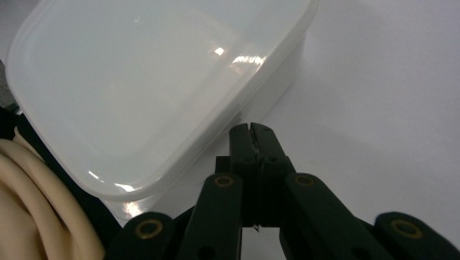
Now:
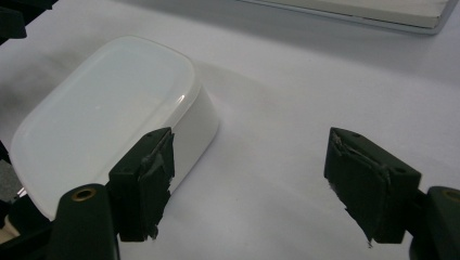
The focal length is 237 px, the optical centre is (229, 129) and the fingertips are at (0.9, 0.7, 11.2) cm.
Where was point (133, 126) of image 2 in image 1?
[195, 73]
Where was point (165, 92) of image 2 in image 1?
[247, 24]
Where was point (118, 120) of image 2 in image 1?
[170, 54]
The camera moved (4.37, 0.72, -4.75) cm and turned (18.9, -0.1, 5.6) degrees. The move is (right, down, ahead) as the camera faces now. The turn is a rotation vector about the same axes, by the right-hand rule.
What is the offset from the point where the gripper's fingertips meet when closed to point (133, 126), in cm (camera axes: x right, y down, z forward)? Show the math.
In image 1: (195, 73)
Lens distortion: small
Without the rotation = (195, 73) rotated by (-18.9, 0.1, -5.6) degrees = (195, 156)
Shift in x = 195 - 133 = 62 px
Pixels from centre = 195 - 229 = -34 px
Depth = (focal length × move right - pixels from centre × move ahead) / shift = (237 × 4.37 - (-34) × (-4.75)) / 62 = (1035.69 - 161.5) / 62 = 874.19 / 62 = 14.1 cm
Right of the camera = (x - centre x) × depth / focal length = (133 - 229) × 14.1 / 237 = -5.7 cm
Down from the camera = (y - centre y) × depth / focal length = (126 - 129) × 14.1 / 237 = -0.2 cm
From the fingertips = (right, down, depth) - fingertips = (-5.7, -0.2, 14.1) - (0.9, 0.7, 11.2) = (-6.6, -0.9, 2.9) cm
Is that point where the fingertips would close? no
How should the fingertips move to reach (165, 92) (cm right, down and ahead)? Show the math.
In image 1: (247, 24)
Lens distortion: small
Without the rotation = (247, 24) rotated by (-18.9, 0.1, -5.6) degrees = (240, 107)
Shift in x = 240 - 165 = 75 px
Pixels from centre = 240 - 229 = 11 px
Depth = (focal length × move right - pixels from centre × move ahead) / shift = (237 × 4.37 - 11 × (-4.75)) / 75 = (1035.69 - (-52.25)) / 75 = 1087.94 / 75 = 14.5 cm
Right of the camera = (x - centre x) × depth / focal length = (165 - 229) × 14.5 / 237 = -3.9 cm
Down from the camera = (y - centre y) × depth / focal length = (92 - 129) × 14.5 / 237 = -2.3 cm
From the fingertips = (right, down, depth) - fingertips = (-3.9, -2.3, 14.5) - (0.9, 0.7, 11.2) = (-4.8, -3.0, 3.3) cm
Is that point where the fingertips would close? no
